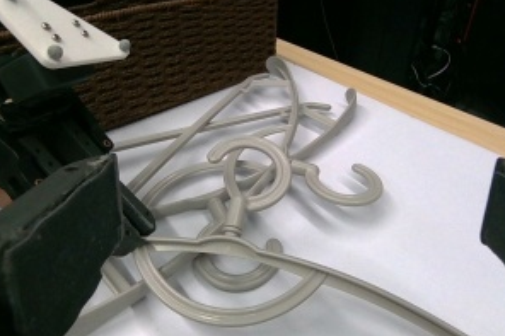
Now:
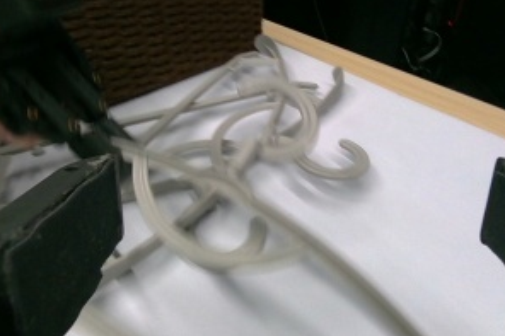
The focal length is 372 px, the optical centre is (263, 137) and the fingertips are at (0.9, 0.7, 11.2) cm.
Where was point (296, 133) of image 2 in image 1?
[308, 157]
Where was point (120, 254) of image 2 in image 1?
[134, 282]
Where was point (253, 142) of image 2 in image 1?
[266, 164]
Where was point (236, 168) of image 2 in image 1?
[250, 190]
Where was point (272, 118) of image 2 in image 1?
[284, 141]
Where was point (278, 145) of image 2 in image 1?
[291, 169]
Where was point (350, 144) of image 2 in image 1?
[364, 169]
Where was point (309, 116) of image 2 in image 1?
[322, 138]
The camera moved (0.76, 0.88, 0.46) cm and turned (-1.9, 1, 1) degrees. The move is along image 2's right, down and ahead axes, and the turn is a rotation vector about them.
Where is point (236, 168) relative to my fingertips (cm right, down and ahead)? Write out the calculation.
Same point in image 1: (250, 190)
Lens distortion: small
Without the rotation = (250, 190) rotated by (1.9, -1, -1) degrees = (244, 178)
Disparity in y = 178 − 168 = 10 px
Pixels from centre = 178 − 137 = 41 px
Depth = (focal length × move down − pixels from centre × move ahead) ÷ disparity = (372 × 0.88 − 41 × 0.46) ÷ 10 = (327.36 − 18.86) ÷ 10 = 308.5 ÷ 10 = 30.9 cm
Right of the camera = (x − centre x) × depth ÷ focal length = (236 − 263) × 30.9 ÷ 372 = -2.2 cm
Down from the camera = (y − centre y) × depth ÷ focal length = (168 − 137) × 30.9 ÷ 372 = 2.6 cm
Offset = (right, down, depth) − fingertips = (-2.2, 2.6, 30.9) − (0.9, 0.7, 11.2) = (-3.1, 1.9, 19.7) cm
If I closed now, would that point be between the fingertips? no
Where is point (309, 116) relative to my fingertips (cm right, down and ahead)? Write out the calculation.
Same point in image 1: (322, 138)
Lens distortion: small
Without the rotation = (322, 138) rotated by (1.9, -1, -1) degrees = (315, 125)
Disparity in y = 125 − 116 = 9 px, too small to triangulate
Depth by eye ≈ 37.5 cm
Right of the camera = (x − centre x) × depth ÷ focal length = (309 − 263) × 37.5 ÷ 372 = 4.6 cm
Down from the camera = (y − centre y) × depth ÷ focal length = (116 − 137) × 37.5 ÷ 372 = -2.1 cm
Offset = (right, down, depth) − fingertips = (4.6, -2.1, 37.5) − (0.9, 0.7, 11.2) = (3.7, -2.8, 26.3) cm
If I closed now, would that point be between the fingertips? no
